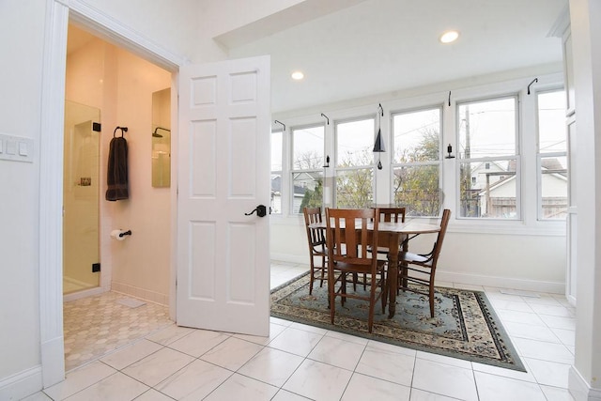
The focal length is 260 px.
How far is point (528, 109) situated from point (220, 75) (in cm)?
363

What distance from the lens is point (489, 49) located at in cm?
279

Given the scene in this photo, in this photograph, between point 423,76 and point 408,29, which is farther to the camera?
point 423,76

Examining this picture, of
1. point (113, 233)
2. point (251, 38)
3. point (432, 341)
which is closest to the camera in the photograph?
point (432, 341)

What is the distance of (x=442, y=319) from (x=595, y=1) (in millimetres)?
2299

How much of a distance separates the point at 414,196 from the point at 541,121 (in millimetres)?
1700

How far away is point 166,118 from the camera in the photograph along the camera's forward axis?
8.54ft

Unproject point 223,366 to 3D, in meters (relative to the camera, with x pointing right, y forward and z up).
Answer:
(-0.50, 1.63, -1.06)

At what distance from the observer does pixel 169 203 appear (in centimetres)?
255

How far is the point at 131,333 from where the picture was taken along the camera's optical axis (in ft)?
6.68

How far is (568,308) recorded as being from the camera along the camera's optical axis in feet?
8.32

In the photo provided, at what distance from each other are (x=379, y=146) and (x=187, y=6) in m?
2.68

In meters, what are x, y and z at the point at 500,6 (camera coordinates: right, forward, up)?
(1.70, 2.18, 1.66)

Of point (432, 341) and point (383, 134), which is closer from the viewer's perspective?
point (432, 341)

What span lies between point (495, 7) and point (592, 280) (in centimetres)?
228

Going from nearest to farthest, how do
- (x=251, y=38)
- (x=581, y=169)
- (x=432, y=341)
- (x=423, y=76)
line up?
(x=581, y=169) → (x=432, y=341) → (x=251, y=38) → (x=423, y=76)

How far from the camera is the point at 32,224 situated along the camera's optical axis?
1.40 metres

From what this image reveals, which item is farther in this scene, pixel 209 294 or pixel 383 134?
pixel 383 134

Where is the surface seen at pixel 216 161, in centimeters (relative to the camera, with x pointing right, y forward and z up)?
(-69, 210, 32)

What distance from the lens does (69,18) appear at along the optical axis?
1.60 meters

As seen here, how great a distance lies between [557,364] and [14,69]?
363cm

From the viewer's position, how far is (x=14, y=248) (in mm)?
1332

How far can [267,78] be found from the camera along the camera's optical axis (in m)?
2.01
